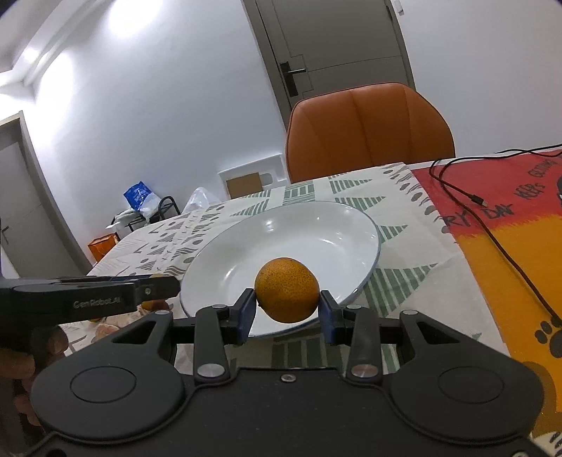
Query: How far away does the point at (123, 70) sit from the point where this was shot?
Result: approx. 1.42 meters
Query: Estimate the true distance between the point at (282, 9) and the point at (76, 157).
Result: approx. 2.18 meters
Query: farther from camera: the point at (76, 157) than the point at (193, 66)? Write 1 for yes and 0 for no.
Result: 1
